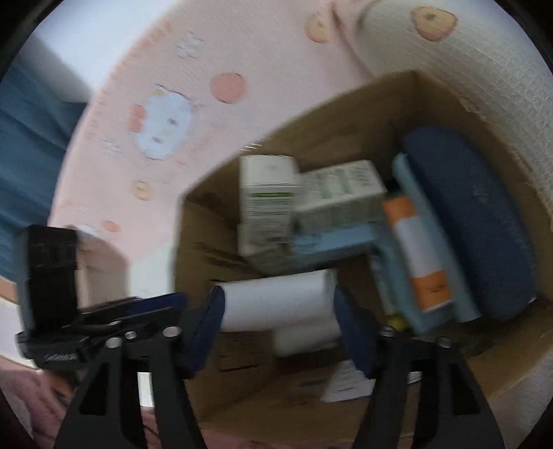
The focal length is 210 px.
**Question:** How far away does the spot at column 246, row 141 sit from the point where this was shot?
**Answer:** Estimated at 42.1 centimetres.

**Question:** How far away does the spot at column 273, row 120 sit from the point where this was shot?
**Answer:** Estimated at 35.9 centimetres.

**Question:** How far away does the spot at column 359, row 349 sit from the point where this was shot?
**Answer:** Estimated at 7.4 centimetres.

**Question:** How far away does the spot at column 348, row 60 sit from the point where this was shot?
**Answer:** Estimated at 20.5 centimetres.

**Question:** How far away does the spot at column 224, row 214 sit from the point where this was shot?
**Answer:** Estimated at 25.4 centimetres.

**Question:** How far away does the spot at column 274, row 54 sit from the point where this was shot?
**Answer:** Estimated at 24.3 centimetres.

